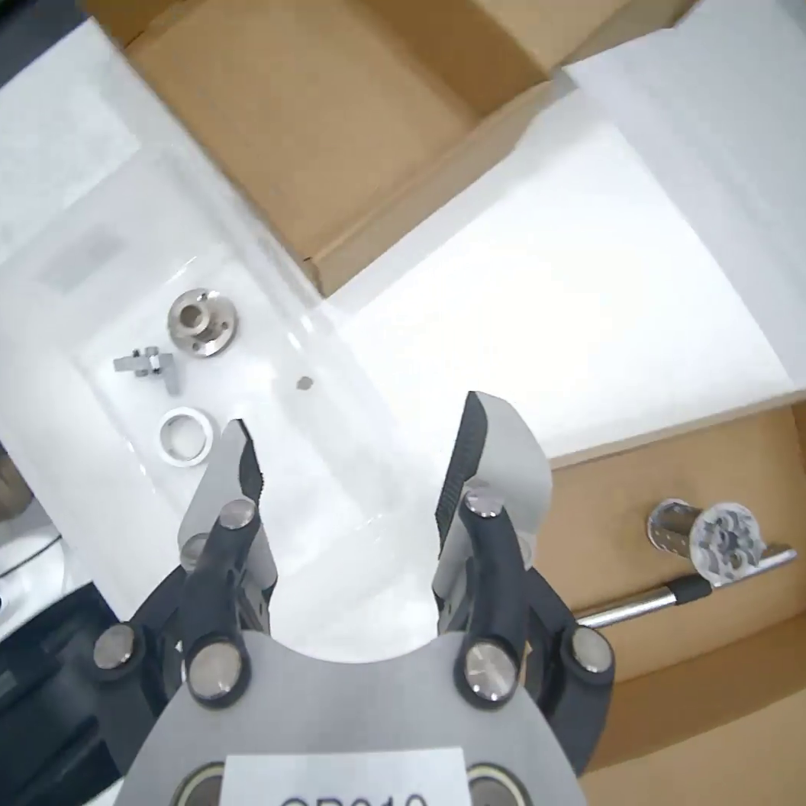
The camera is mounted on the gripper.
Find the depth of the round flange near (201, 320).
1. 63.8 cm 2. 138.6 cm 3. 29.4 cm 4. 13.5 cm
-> 3
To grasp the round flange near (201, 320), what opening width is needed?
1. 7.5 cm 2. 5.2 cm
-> 2
